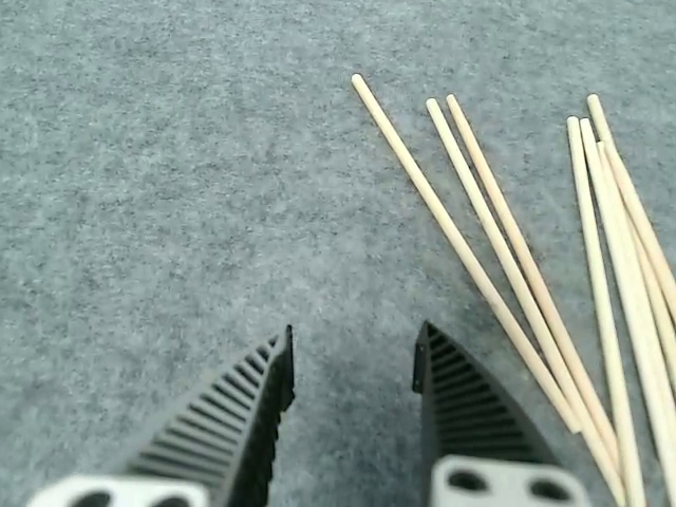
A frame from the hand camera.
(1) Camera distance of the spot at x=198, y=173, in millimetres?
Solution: 221
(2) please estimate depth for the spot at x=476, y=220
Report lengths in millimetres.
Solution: 221
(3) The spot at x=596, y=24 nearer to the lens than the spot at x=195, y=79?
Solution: No.
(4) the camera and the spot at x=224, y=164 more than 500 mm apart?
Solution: No.
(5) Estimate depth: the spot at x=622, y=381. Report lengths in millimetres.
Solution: 188
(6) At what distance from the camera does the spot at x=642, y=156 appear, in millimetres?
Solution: 247
